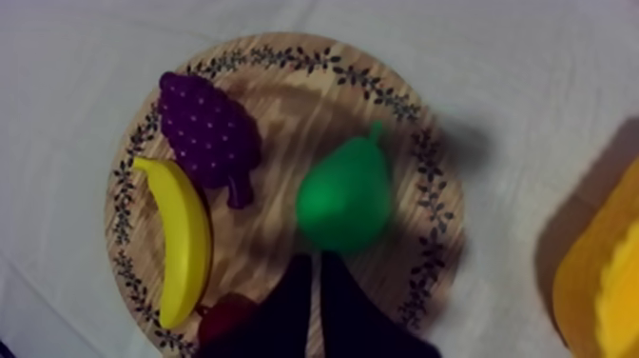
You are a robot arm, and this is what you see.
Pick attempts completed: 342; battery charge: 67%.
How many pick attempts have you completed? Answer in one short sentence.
I have completed 342 pick attempts.

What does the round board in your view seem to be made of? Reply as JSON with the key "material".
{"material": "wood"}

For my depth test, please say which of the spot at pixel <490, 289> and the spot at pixel <67, 113> is the farther object. Answer in JSON.
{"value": "spot at pixel <67, 113>"}

How far from the spot at pixel <327, 96> is the pear located at <344, 195>? I need it in cm. A rough figure will do. Answer in JSON.
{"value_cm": 10}

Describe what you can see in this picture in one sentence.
Toy fruits, including a green pear, a purple bunch of grapes, a yellow banana and a partly hidden red fruit, lie on a round wooden board with a leafy border on a pale cloth, with a yellow-orange object at the right edge and dark gripper fingers at the bottom.

Range to the pear located at <344, 195>? I need it in cm. A rough figure will do. Answer in JSON.
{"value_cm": 22}

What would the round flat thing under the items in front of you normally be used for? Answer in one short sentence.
It is normally used for serving or holding food.

